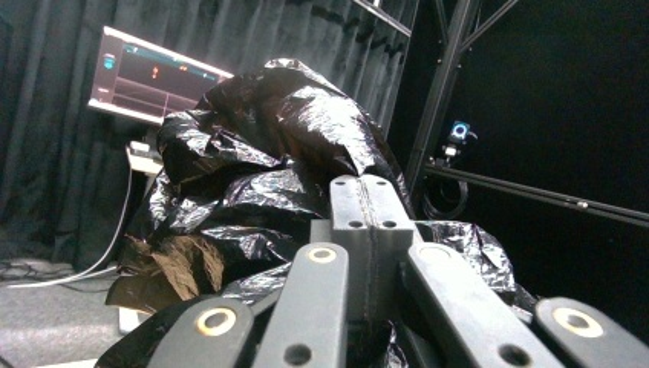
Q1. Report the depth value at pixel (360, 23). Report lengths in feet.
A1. 8

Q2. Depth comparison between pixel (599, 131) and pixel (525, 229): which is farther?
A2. pixel (525, 229)

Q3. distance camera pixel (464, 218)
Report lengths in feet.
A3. 5

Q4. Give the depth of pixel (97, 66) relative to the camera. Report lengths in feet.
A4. 5

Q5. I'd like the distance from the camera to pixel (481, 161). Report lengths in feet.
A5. 5

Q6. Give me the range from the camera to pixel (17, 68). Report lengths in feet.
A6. 5

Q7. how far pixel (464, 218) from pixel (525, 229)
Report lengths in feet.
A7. 1

